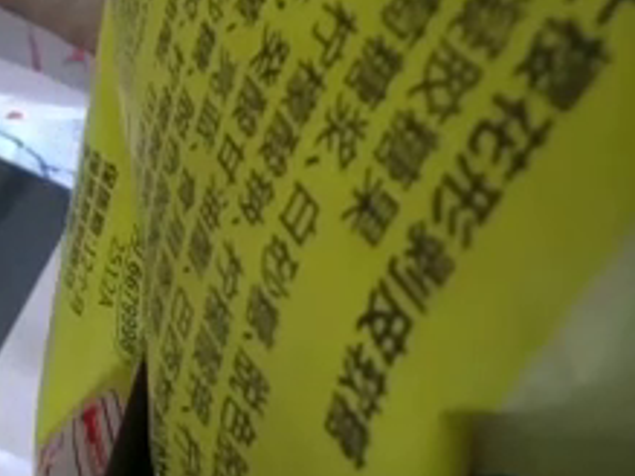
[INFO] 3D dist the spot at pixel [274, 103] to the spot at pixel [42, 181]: 9.6 inches
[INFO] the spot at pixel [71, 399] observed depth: 4.6 inches
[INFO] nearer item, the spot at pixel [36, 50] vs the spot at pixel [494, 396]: The spot at pixel [494, 396]
